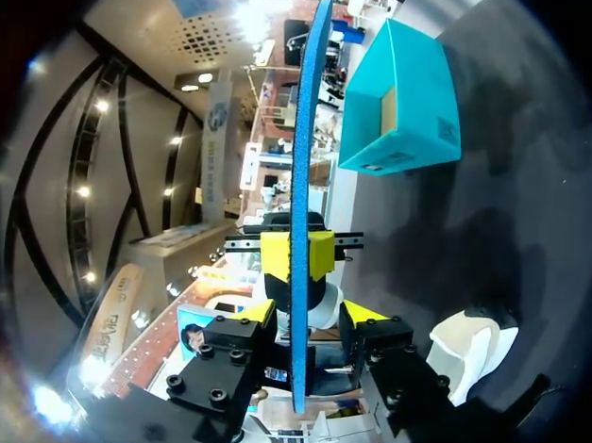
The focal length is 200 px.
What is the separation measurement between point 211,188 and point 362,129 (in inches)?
260.08

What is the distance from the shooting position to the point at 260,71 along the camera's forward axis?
489.2 centimetres

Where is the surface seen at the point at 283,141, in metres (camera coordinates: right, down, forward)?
(-0.370, -2.281, 5.366)

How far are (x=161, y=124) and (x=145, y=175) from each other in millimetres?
1630

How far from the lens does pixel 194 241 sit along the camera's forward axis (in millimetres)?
5323

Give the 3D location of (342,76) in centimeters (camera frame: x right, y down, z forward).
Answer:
(118.9, -400.4, 429.2)

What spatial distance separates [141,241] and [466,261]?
625.5 cm

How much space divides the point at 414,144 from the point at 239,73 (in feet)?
22.229

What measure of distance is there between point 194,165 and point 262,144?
2.632m

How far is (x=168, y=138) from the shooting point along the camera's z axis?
494.0 centimetres

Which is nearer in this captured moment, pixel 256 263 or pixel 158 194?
pixel 256 263

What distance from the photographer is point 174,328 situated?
2916 mm

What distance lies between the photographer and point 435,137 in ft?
0.757

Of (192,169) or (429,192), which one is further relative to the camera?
(192,169)

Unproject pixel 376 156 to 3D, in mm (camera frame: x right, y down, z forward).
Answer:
(168, -139, 381)

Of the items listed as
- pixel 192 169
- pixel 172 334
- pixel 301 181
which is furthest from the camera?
pixel 192 169

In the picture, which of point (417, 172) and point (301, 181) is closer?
point (301, 181)

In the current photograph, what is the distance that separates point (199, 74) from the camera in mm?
4475

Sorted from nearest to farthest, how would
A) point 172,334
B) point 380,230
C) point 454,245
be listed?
1. point 454,245
2. point 380,230
3. point 172,334

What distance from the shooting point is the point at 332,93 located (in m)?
3.151

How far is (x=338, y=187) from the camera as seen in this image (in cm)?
129.3

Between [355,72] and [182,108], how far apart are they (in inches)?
276.29

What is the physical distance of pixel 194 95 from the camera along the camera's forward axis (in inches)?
197.57
